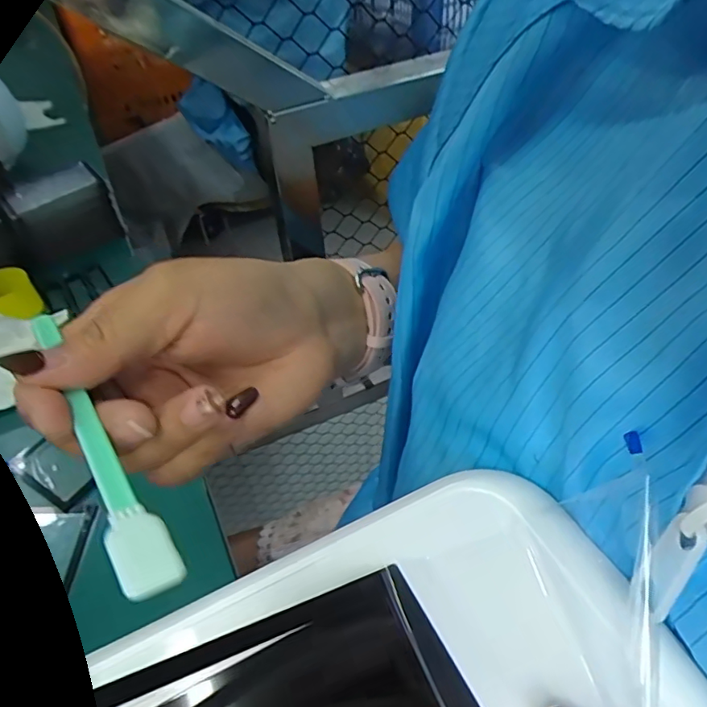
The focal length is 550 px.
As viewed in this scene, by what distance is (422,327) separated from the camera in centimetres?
22.3

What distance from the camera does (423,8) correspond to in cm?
32.3

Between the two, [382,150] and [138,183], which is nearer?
[382,150]

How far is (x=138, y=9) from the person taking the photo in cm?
30.0

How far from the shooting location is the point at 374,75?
33.5 centimetres

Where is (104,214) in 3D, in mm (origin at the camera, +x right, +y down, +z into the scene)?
(-231, -129, 508)

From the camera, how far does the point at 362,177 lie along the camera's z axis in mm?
384

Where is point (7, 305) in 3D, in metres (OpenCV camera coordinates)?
(-0.275, -0.038, 0.436)

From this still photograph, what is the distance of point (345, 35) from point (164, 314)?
0.218m

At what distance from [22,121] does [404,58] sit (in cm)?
53.2

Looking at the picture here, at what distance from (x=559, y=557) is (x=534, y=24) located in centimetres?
14.9

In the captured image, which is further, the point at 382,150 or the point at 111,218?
the point at 111,218

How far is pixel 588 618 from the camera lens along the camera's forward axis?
12.9 centimetres

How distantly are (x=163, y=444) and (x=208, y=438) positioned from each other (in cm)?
1.4

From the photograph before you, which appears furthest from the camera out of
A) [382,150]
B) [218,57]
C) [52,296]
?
[52,296]

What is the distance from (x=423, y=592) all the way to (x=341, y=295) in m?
0.137

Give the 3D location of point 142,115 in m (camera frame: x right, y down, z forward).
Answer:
(-0.493, -0.555, 1.279)

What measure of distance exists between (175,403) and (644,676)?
146 millimetres

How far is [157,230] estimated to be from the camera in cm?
133.2

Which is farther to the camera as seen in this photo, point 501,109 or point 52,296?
point 52,296

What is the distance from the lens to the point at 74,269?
0.493 m

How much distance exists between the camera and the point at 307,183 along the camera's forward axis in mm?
354

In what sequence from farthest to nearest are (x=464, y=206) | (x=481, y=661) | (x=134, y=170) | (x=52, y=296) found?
(x=134, y=170)
(x=52, y=296)
(x=464, y=206)
(x=481, y=661)
